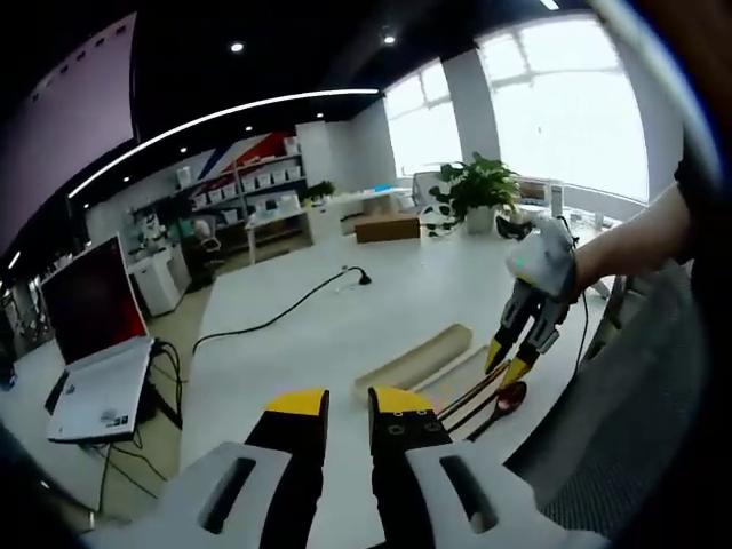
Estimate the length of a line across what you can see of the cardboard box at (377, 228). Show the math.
Real size ≈ 29.7 cm
Edge pixels: (355, 230), (418, 225)
Size in pixels = √((418 - 355)² + (230 - 225)²) = 63 px
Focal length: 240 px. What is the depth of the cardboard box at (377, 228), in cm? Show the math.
Distance from the camera = focal length · real size / size in pixels = 240 · 29.7 / 63 = 113.1 cm
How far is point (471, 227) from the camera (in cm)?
101.2
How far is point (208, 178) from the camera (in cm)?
485.5
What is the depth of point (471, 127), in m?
2.255
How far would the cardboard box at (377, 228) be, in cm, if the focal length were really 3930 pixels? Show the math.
Distance from the camera = focal length · real size / size in pixels = 3930 · 29.7 / 63 = 1852.7 cm
